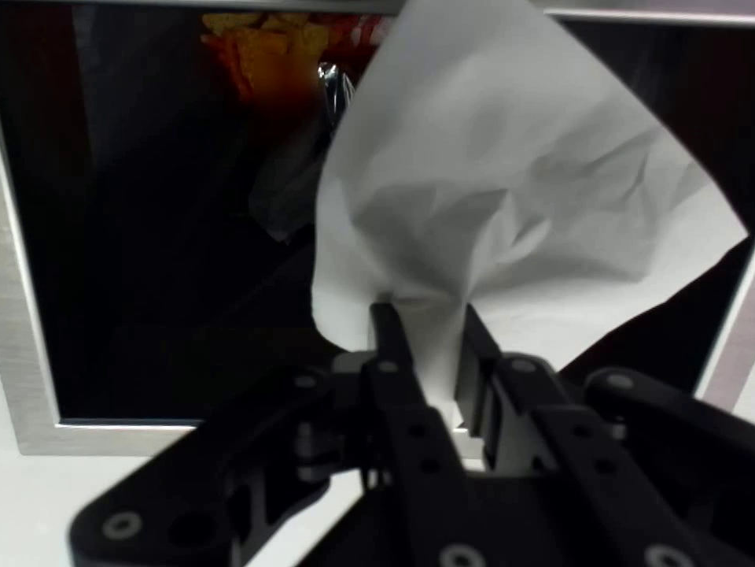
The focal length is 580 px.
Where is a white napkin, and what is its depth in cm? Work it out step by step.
Location: (518, 201)
Edge pixels: (339, 346), (617, 79)
Size in the image = sqrt((617 - 339)^2 + (346 - 79)^2) = 385 px
Physical size: about 10.5 cm
Depth = focal length * physical size / size in the image = 580 * 10.5 / 385 = 15.8 cm
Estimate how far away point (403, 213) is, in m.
0.16
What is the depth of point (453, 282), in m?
0.16
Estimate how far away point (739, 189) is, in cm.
19.6
